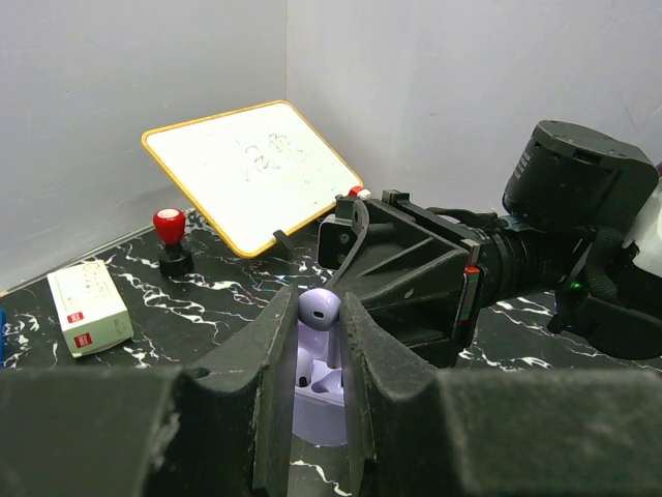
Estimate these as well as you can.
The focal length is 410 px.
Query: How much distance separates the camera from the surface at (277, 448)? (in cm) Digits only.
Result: 8.7
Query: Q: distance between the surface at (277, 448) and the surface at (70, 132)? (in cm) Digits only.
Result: 53.4
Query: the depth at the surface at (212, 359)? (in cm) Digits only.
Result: 8.6
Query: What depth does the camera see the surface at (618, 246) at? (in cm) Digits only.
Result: 24.3
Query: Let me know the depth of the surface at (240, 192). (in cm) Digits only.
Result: 53.6
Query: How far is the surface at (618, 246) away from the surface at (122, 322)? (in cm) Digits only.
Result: 40.1
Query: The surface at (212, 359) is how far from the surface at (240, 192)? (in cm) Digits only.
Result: 46.9
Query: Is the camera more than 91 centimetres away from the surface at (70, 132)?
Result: no
